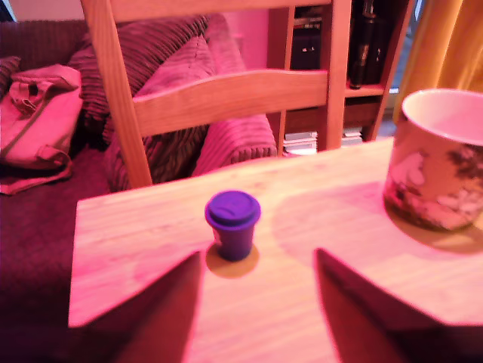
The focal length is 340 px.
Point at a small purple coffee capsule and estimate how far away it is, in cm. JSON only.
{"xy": [232, 224], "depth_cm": 20.6}
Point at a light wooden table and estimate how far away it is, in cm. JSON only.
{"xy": [150, 227], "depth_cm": 26.4}
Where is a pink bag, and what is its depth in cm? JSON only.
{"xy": [37, 122], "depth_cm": 85.4}
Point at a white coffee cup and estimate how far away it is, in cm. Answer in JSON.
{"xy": [442, 158], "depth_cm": 21.8}
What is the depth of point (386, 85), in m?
1.238
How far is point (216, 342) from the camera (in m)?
0.192
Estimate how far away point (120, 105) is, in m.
0.398
